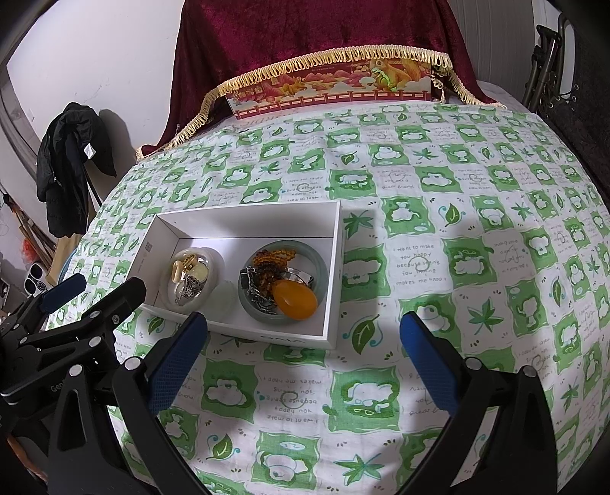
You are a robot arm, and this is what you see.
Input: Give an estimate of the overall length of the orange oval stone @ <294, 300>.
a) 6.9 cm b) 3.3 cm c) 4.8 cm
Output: b
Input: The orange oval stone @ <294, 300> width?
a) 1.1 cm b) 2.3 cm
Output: b
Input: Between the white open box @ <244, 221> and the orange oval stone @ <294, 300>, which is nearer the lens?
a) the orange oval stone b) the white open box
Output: a
